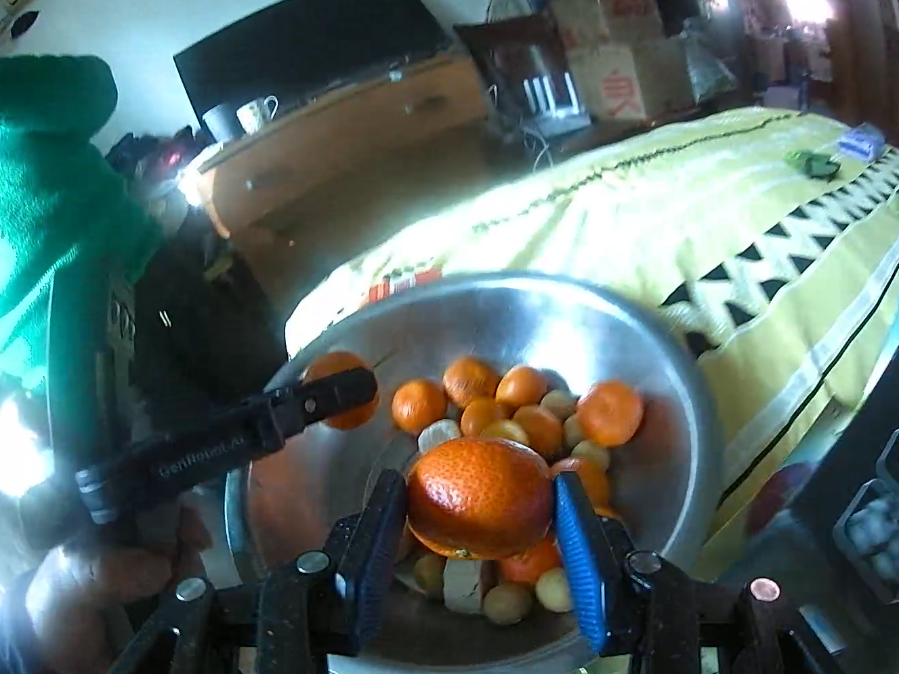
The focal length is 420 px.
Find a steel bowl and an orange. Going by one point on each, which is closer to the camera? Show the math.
Steel bowl: at (675, 387), depth ≈ 21.4 cm
Orange: at (479, 495), depth ≈ 10.7 cm
Comparison: 10.7 < 21.4
Answer: orange
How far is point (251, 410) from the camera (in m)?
0.131
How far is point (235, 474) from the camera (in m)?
0.225
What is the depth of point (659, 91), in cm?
121.1
